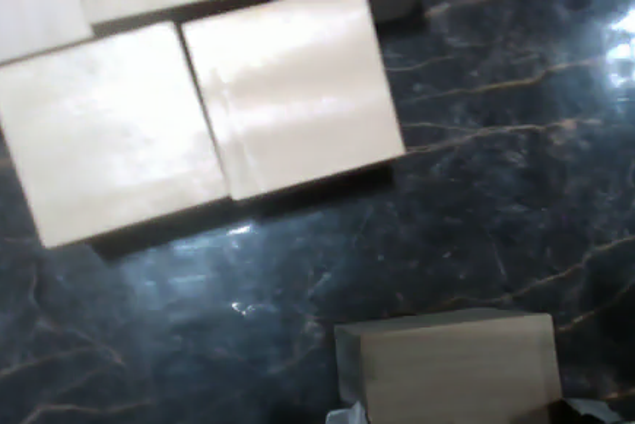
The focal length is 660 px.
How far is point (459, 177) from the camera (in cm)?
28.5
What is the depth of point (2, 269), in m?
0.264
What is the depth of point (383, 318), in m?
0.284
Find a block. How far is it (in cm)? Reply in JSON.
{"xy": [95, 101], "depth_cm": 20.9}
